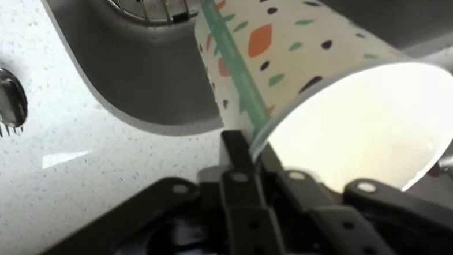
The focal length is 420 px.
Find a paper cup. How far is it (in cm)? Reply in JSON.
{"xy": [321, 58], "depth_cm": 14.5}
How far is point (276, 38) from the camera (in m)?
0.17
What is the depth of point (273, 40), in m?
0.17
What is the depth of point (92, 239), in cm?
9.9
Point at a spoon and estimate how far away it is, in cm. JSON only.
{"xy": [1, 88], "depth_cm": 31.9}
